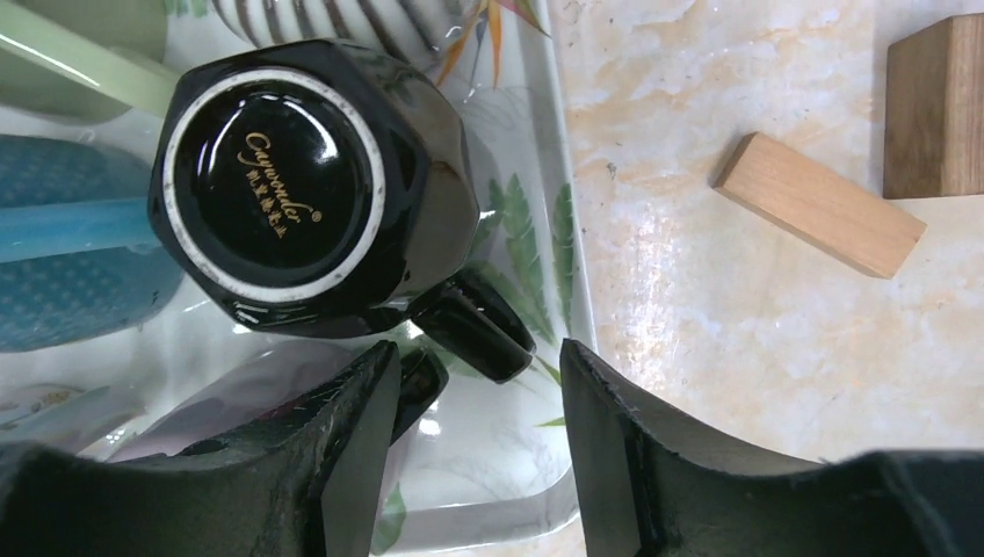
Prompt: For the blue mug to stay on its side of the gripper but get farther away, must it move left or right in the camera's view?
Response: Left

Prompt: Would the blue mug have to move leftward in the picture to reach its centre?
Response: No

